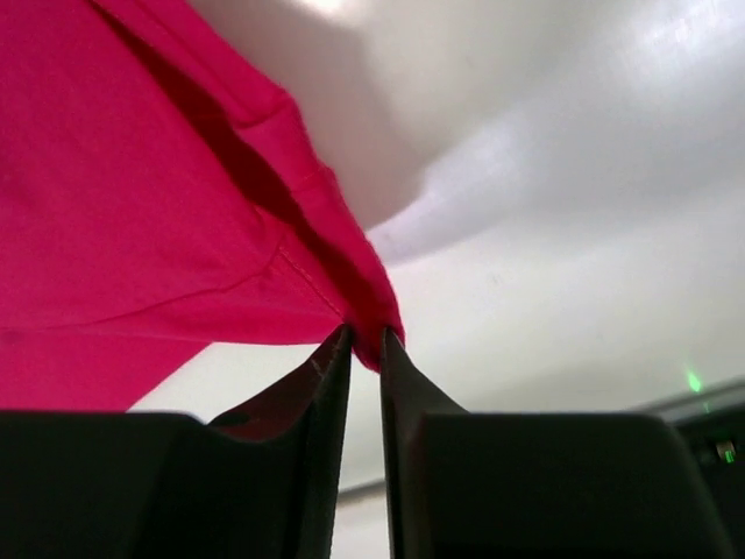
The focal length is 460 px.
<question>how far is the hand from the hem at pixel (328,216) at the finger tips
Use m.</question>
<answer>0.046</answer>
